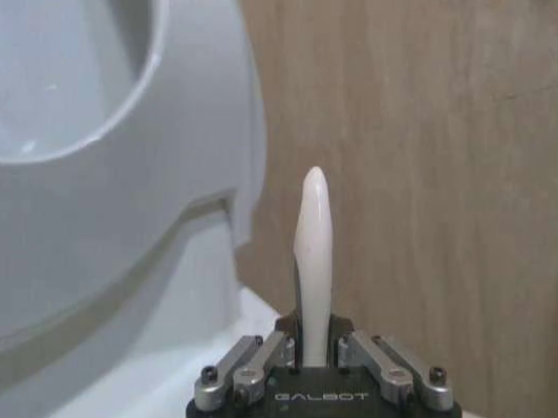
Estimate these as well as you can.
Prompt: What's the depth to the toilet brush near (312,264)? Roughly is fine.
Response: About 0.19 m.

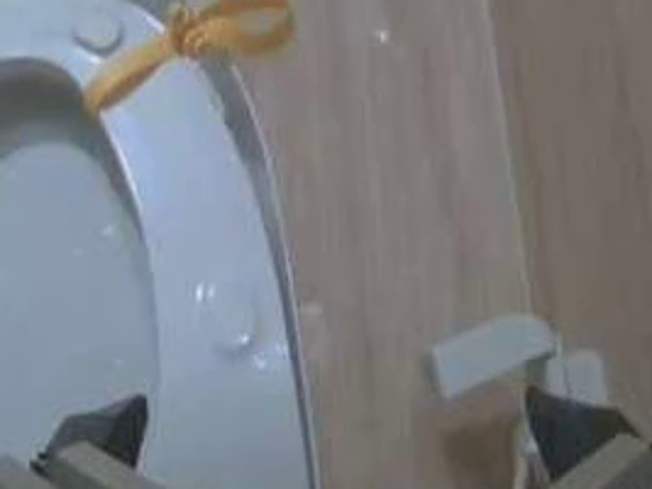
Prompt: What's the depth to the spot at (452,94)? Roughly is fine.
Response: About 0.88 m.

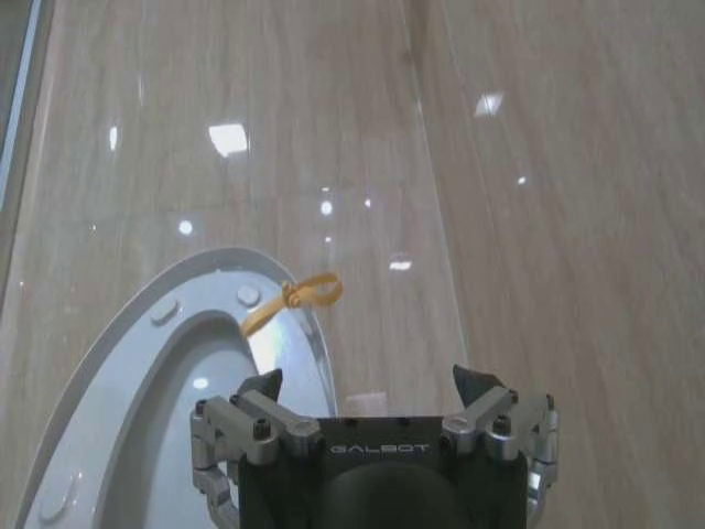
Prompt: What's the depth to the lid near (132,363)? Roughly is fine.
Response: About 0.50 m.

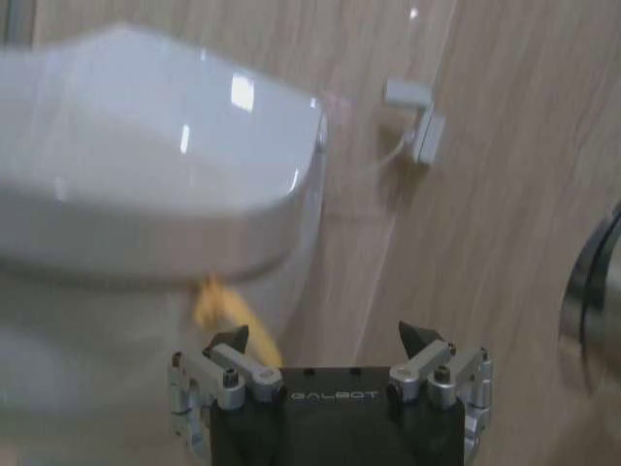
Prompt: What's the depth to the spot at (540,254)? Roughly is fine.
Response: About 0.35 m.

